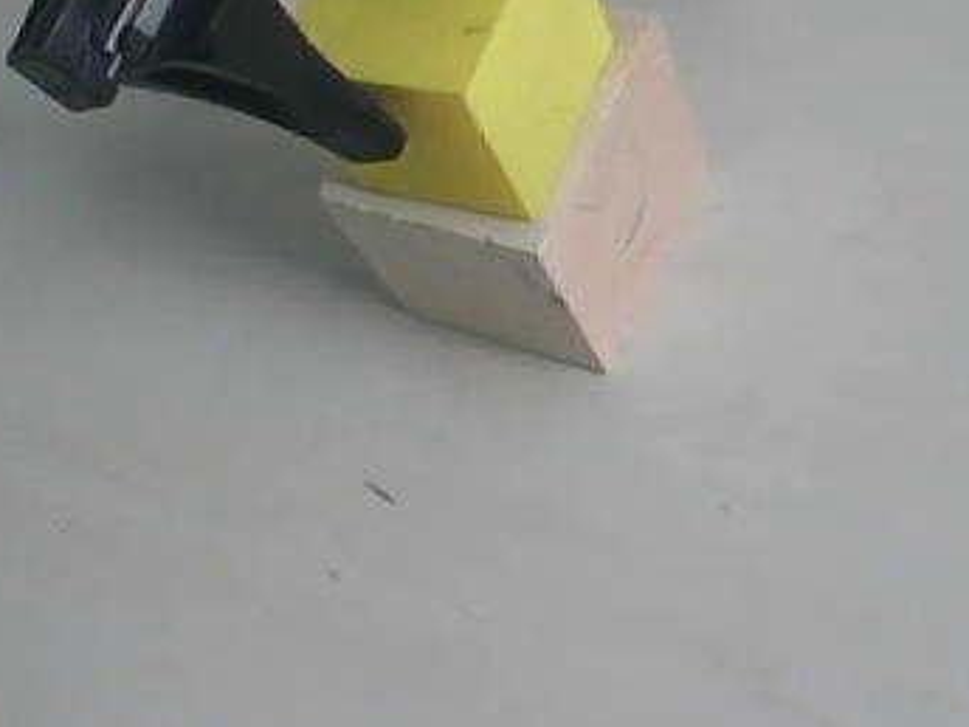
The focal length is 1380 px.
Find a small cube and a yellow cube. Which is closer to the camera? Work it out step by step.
Small cube: pixel (561, 283), depth ≈ 40.2 cm
Yellow cube: pixel (460, 7), depth ≈ 34.8 cm
Comparison: 34.8 < 40.2
Closer: yellow cube
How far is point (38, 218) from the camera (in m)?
0.585
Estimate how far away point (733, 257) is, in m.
0.448
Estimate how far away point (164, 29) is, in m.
0.341
